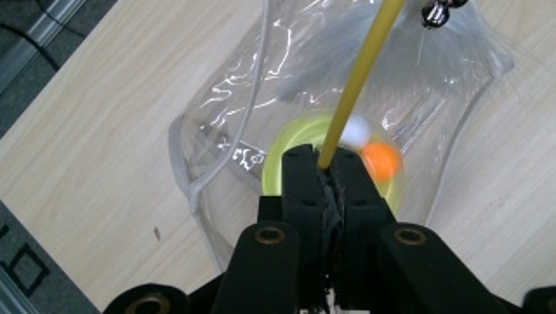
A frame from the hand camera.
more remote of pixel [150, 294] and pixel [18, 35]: pixel [18, 35]
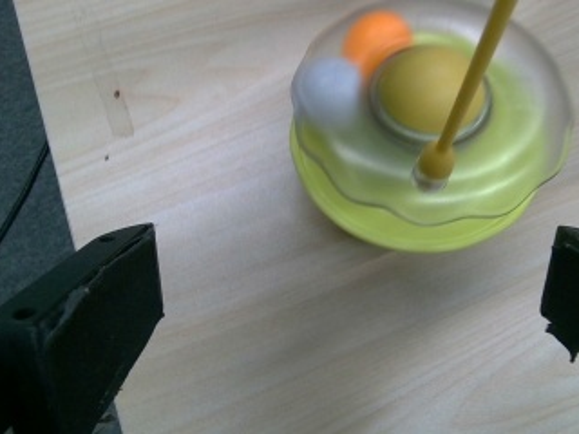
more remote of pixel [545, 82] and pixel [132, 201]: pixel [132, 201]
